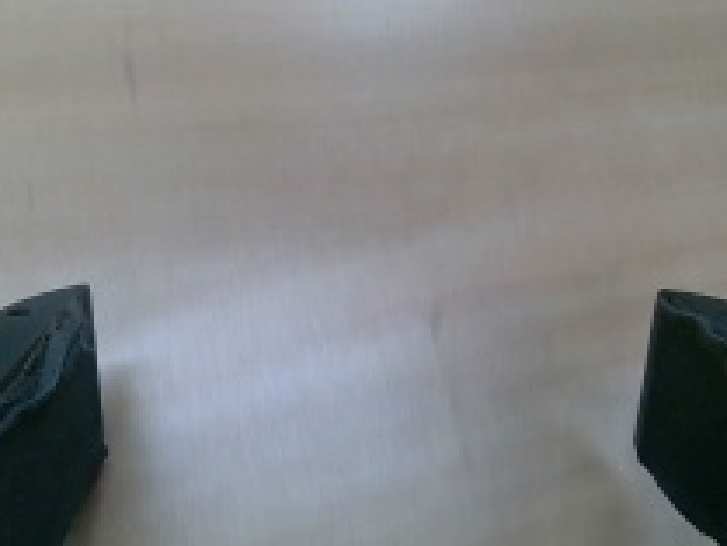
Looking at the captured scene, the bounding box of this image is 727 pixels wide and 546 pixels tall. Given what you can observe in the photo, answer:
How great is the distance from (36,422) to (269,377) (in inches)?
1.62

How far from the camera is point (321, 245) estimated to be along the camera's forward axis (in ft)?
0.386

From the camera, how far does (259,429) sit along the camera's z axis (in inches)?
4.12

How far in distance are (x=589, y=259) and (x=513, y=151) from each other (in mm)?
22

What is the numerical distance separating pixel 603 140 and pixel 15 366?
10.1 centimetres

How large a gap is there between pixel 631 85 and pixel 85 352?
0.339 feet

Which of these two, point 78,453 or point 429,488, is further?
point 429,488

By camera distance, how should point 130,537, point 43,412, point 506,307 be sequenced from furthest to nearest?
point 506,307
point 130,537
point 43,412

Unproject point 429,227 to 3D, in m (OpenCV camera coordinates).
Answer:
(0.010, -0.007, 0.121)

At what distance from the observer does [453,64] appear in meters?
0.135

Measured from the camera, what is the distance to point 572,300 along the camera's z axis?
0.389 ft

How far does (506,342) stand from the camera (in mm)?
115

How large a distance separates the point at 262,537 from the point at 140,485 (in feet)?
0.059

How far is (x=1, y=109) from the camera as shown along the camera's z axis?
4.79 inches

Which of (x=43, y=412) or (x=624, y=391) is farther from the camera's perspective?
(x=624, y=391)

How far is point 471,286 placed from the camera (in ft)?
0.386

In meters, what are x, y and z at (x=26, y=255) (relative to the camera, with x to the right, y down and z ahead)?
(-0.051, -0.003, 0.111)

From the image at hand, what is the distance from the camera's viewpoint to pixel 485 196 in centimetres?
12.5

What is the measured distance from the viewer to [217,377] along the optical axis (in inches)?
4.21

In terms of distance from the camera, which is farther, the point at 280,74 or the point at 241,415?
the point at 280,74

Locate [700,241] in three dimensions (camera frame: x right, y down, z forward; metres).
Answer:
(0.053, -0.005, 0.126)

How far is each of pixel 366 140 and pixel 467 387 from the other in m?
0.044

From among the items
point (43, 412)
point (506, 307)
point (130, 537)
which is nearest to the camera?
point (43, 412)
